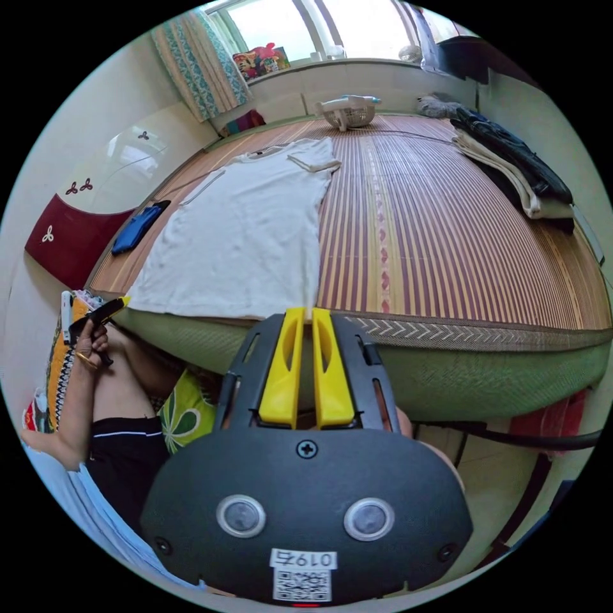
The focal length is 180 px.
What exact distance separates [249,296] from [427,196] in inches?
19.75

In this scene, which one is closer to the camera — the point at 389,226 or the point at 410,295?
the point at 410,295

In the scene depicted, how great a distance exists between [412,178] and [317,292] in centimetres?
46.7

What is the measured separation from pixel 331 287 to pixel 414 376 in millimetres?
205

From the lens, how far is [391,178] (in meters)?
0.408

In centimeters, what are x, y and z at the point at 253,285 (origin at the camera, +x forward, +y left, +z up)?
(36.8, 11.6, 5.2)

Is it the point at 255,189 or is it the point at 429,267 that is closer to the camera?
the point at 429,267

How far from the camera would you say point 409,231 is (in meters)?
0.315

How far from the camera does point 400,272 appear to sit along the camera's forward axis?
28.5 centimetres

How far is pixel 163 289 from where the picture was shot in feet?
1.571

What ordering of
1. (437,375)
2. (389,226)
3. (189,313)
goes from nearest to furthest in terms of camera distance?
(437,375), (389,226), (189,313)

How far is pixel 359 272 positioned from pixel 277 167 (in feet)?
2.077

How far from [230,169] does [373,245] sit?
3.022ft

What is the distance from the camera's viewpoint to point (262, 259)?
39.0cm

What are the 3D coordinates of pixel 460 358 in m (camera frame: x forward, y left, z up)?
(0.211, -0.237, -0.075)

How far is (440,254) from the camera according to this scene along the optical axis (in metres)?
0.275

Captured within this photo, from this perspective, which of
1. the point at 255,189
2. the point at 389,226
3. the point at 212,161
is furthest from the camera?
the point at 212,161

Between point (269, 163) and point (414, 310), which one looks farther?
point (269, 163)

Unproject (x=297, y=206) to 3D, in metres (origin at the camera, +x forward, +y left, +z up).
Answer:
(0.433, 0.028, 0.275)

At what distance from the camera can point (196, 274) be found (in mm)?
449

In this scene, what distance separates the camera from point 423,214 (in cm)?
32.4

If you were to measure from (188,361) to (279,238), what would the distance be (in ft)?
1.555

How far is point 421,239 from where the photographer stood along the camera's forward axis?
29.9 cm
